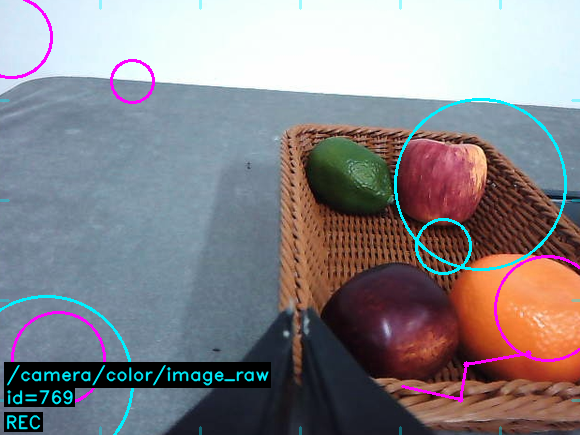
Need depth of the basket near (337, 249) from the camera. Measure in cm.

32.9cm

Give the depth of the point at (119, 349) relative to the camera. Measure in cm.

25.4cm

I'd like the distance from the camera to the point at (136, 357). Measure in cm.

25.0cm

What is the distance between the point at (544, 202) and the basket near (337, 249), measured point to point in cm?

15.4cm

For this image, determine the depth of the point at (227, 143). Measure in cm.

51.1cm

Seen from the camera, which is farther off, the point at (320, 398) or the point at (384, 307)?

The point at (384, 307)

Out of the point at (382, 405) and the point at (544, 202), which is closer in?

The point at (382, 405)

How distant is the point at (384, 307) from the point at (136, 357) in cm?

14.8cm

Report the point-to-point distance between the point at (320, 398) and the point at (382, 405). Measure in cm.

1.2cm

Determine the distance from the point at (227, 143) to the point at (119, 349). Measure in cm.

30.7cm

